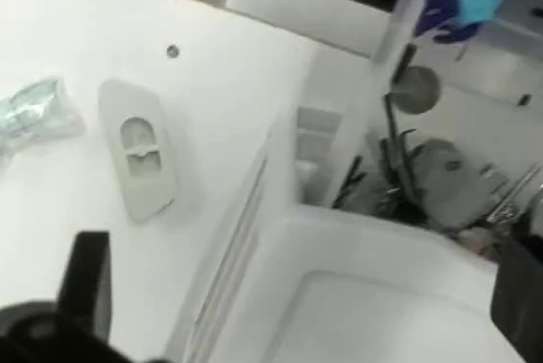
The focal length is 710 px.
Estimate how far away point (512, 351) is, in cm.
28.8
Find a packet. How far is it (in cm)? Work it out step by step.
Pixel: (17, 118)
Edge pixels: (6, 97), (22, 150)
Apparent size = sqrt((22 - 6)^2 + (150 - 97)^2) = 55 px
Physical size: about 3.7 cm
Distance = focal length * physical size / apparent size = 710 * 3.7 / 55 = 47.8 cm
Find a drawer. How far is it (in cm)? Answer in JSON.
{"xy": [486, 127], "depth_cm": 30.3}
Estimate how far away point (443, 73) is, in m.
0.30
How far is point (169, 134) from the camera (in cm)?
45.0
